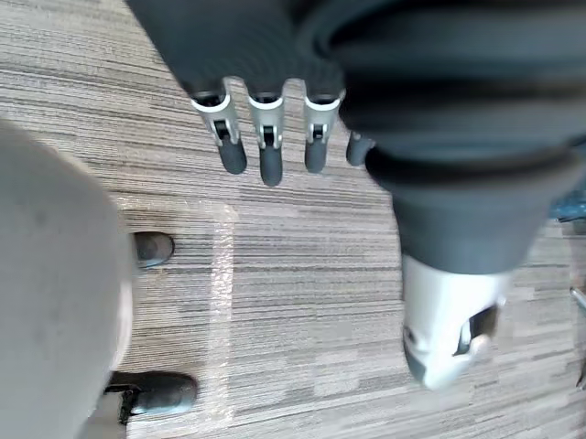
> In terms of distance to the camera, which is greater: point [150, 325] or point [558, 184]?
point [150, 325]
> Tell me how far into the scene point [333, 302] sits, measured from the camera. In centimeters, please.
around 64.3 cm
> How far back from the lens is point [67, 408]? In centimeters, please.
around 16.0 cm
> Can you tell how far point [268, 352] is from the camera? In centimeters, please.
around 58.4 cm
> Point [167, 315] — depth? In centimeters, please.
around 53.1 cm
> How long would a straight line from point [361, 214] to point [150, 325] be? In centimeters, please.
around 51.3 cm
